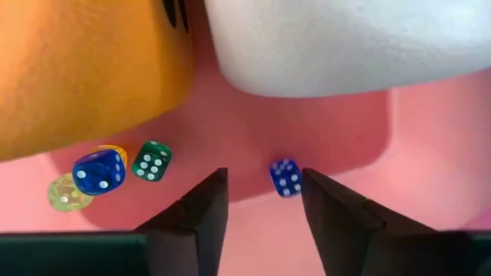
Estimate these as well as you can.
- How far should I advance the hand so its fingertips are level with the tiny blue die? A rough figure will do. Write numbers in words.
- One centimetre.
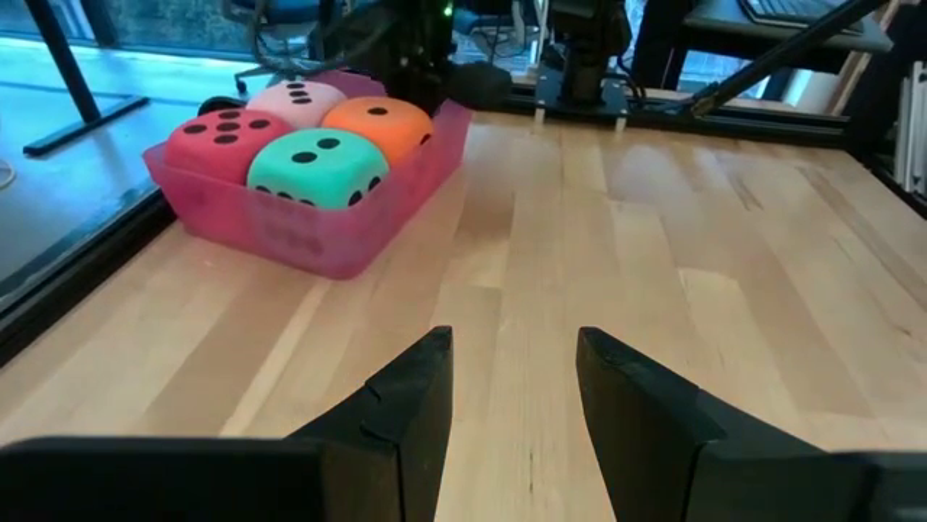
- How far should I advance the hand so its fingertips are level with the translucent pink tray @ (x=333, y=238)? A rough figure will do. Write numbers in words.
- Twenty-one centimetres.
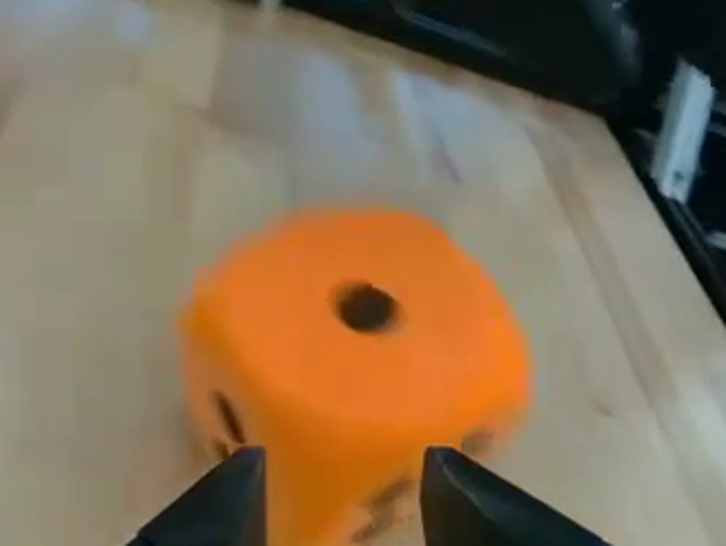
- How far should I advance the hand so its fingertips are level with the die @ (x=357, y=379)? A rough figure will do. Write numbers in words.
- Eight centimetres.
